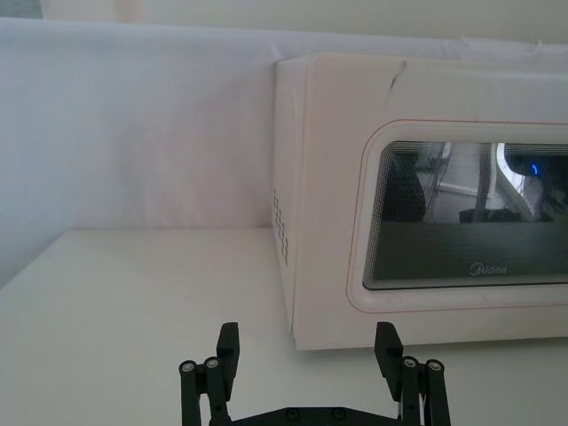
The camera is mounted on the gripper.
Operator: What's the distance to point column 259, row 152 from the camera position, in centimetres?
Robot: ~53.7 centimetres
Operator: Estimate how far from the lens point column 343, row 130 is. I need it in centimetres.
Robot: ~23.7 centimetres
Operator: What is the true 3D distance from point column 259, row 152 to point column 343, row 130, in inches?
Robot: ~12.3 inches
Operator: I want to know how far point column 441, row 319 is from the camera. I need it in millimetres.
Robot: ~307 millimetres
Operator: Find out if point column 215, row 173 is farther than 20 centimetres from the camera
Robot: yes
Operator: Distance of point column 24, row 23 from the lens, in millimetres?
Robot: ~446 millimetres
